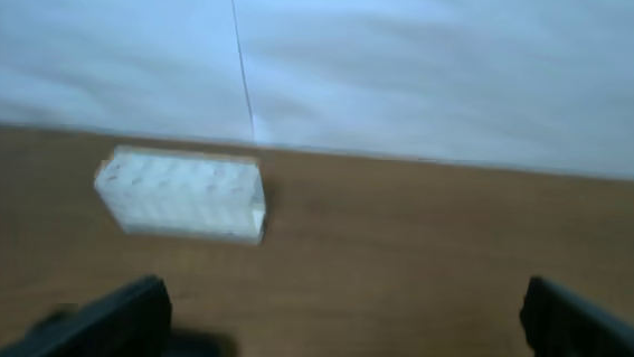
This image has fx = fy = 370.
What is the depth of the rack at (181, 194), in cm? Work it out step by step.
Physical size ≈ 19.1 cm
Edges: (95, 185), (264, 202)
Apparent size = sqrt((264 - 95)^2 + (202 - 185)^2) = 170 px
Distance = focal length * physical size / apparent size = 370 * 19.1 / 170 = 41.6 cm
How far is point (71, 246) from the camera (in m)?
0.452
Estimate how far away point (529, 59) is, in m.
0.462
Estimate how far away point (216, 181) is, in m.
0.417
